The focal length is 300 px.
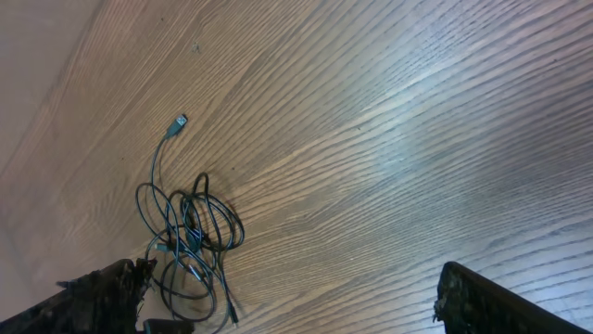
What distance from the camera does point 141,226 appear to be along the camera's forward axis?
544 millimetres

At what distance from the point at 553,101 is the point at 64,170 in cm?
82.1

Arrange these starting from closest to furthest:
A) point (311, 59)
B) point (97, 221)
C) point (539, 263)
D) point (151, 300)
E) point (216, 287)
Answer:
1. point (539, 263)
2. point (311, 59)
3. point (216, 287)
4. point (151, 300)
5. point (97, 221)

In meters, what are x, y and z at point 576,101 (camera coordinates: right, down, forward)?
(0.216, -0.049, 0.227)

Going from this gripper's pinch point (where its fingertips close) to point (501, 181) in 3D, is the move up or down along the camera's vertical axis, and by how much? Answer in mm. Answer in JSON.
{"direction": "up", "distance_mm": 21}

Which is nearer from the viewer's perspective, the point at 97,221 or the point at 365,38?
the point at 365,38

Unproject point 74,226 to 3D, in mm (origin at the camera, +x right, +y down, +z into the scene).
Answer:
(-497, 138, 674)

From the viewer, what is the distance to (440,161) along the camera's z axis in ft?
0.93

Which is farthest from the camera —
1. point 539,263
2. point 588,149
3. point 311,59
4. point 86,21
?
point 86,21

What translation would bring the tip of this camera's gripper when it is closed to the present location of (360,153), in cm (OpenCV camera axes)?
(7.1, -4.8, 22.3)

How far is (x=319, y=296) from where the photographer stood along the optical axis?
0.38 m

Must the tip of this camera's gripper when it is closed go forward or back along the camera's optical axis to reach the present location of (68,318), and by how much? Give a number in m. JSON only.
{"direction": "back", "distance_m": 0.032}

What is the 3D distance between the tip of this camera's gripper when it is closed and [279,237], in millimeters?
305

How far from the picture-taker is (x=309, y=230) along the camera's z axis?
0.37m

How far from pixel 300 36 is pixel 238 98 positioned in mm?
111

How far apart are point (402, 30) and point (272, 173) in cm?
21.2

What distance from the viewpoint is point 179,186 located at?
0.47 m

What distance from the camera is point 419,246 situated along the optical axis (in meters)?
0.31

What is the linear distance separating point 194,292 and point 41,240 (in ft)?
1.88

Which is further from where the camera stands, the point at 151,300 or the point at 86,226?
the point at 86,226

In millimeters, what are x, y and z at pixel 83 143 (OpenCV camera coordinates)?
(-416, -44, 590)

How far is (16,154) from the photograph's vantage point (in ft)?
2.50

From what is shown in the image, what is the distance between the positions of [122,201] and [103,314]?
0.56 m

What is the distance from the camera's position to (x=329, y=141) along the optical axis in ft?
1.09

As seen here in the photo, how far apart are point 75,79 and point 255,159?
431 mm

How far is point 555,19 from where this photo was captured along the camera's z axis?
225 mm

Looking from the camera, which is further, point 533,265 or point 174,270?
point 174,270
